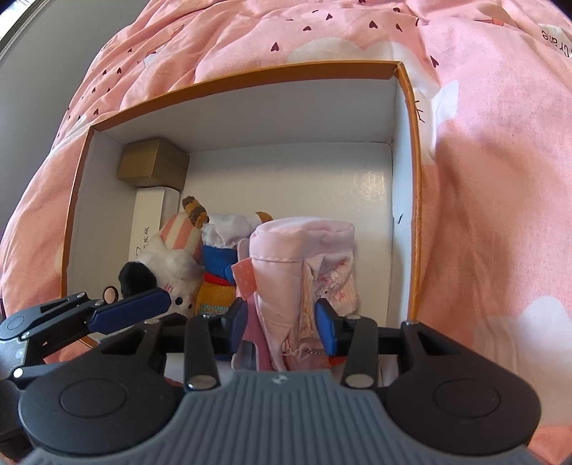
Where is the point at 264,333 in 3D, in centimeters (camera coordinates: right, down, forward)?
(-1.1, 5.3, 14.7)

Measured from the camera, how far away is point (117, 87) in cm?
34.5

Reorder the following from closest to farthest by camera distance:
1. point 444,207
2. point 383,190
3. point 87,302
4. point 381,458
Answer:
point 381,458 < point 87,302 < point 444,207 < point 383,190

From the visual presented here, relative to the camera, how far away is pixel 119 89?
345mm

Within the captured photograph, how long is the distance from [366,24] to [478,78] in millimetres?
145

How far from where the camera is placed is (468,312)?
148mm

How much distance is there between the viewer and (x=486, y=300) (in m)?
0.13

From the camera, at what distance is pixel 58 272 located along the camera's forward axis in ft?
0.79

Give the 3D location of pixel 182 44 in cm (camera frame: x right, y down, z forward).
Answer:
(-15.5, -30.2, 30.9)

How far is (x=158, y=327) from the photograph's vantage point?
8.3cm

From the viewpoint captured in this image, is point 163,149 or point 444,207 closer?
point 444,207

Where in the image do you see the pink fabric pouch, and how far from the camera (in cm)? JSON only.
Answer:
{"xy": [304, 260], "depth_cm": 14.2}

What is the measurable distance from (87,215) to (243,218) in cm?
17.6

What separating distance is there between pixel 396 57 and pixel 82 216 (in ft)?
1.23

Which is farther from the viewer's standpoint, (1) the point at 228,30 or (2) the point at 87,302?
(1) the point at 228,30

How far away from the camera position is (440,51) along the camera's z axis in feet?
0.64

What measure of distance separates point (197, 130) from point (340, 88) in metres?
0.15

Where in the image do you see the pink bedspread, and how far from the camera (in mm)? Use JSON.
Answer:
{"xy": [482, 178], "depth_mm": 151}

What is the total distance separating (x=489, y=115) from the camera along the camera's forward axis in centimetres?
15.0
